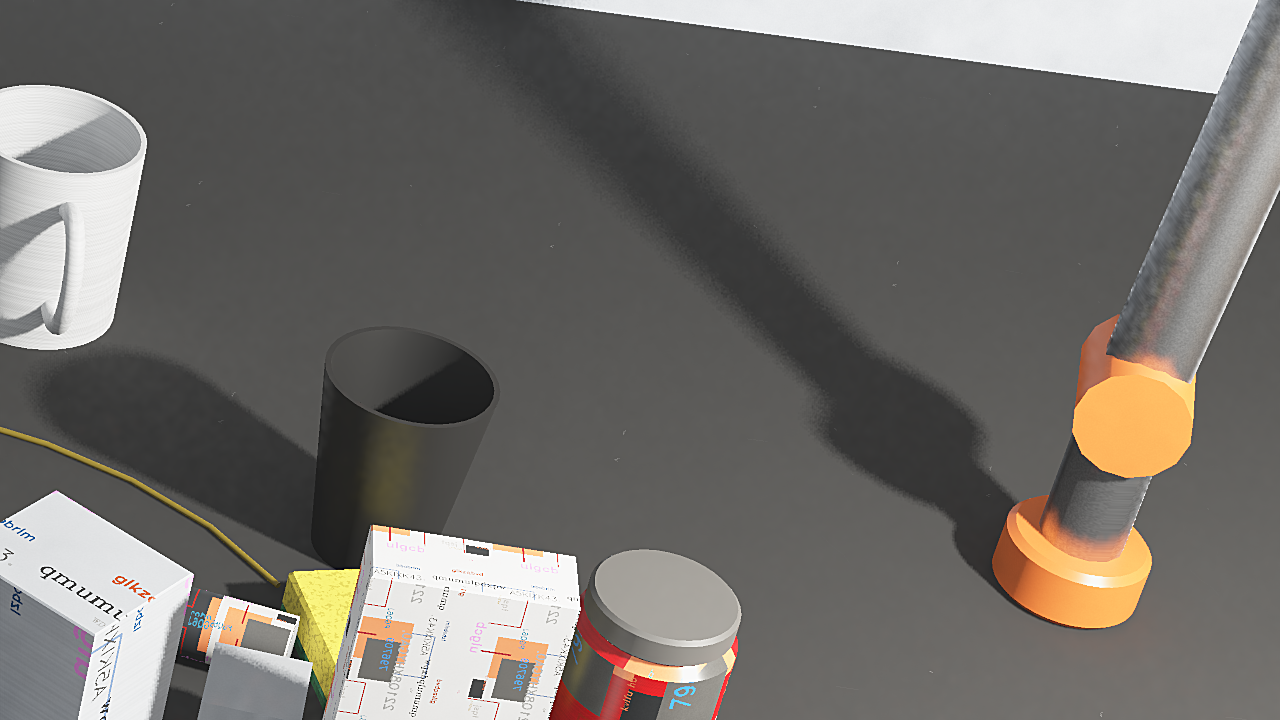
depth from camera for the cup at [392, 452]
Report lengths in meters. about 1.69 m
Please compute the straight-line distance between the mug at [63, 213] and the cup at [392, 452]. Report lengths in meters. about 0.23 m
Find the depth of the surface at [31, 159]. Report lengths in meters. about 1.88 m
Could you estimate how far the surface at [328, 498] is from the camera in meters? about 1.73 m
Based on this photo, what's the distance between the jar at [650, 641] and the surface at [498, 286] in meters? about 0.47 m
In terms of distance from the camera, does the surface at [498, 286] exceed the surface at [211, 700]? yes
